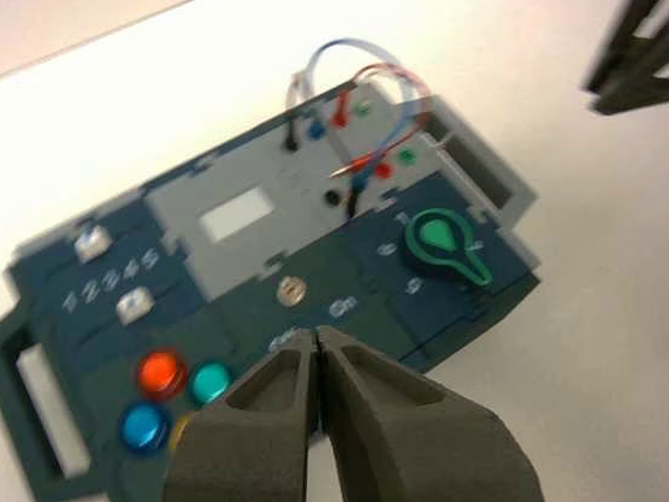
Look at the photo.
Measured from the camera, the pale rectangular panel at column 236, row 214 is 37.2 centimeters away.
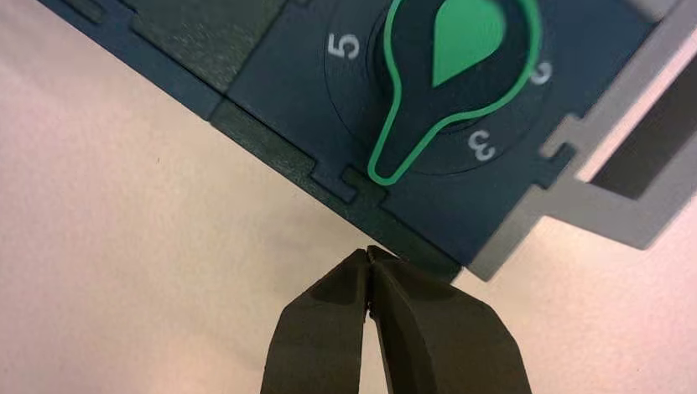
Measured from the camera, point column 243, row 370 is 22.2 centimeters away.
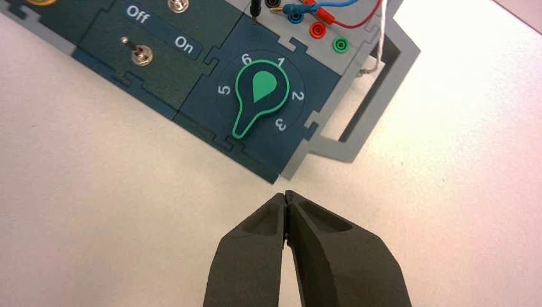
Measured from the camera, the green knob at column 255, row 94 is 22.0 centimeters away.
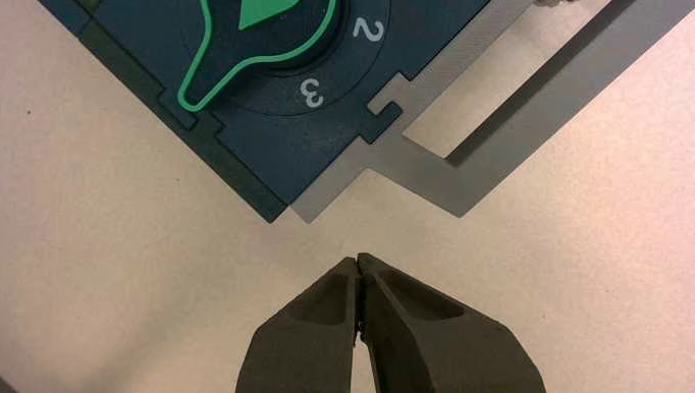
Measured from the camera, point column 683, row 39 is 21.9 centimeters away.
